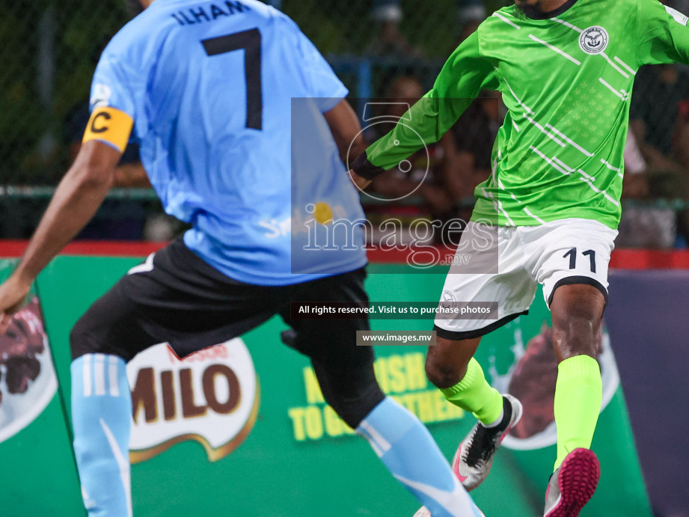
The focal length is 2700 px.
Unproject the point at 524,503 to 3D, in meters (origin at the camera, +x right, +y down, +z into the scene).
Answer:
(0.83, 1.14, 12.52)

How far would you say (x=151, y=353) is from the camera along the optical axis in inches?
475

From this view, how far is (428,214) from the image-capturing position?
1424cm

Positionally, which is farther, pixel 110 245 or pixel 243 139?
pixel 110 245

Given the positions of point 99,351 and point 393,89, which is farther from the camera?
point 393,89

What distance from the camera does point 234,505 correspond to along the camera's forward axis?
476 inches

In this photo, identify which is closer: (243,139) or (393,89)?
(243,139)

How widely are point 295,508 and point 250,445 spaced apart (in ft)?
1.15

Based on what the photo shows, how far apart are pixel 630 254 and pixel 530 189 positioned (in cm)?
408

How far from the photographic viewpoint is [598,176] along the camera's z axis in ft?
32.3

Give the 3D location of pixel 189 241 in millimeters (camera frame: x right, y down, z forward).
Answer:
(-442, -49, 7713)

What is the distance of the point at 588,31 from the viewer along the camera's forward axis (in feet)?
32.6

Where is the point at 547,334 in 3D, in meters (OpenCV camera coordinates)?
(0.97, 0.36, 12.91)

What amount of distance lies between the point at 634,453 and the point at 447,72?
2.93m

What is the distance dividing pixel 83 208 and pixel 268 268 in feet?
1.98

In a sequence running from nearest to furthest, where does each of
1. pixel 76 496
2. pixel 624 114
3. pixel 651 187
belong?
pixel 624 114, pixel 76 496, pixel 651 187

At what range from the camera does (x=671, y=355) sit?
1289cm

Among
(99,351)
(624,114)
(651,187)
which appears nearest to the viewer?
(99,351)

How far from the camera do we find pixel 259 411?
40.3 feet

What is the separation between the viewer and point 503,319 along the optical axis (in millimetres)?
10214

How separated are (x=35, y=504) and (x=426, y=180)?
3.44 metres

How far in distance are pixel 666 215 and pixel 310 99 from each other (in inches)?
310

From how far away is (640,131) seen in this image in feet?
51.6
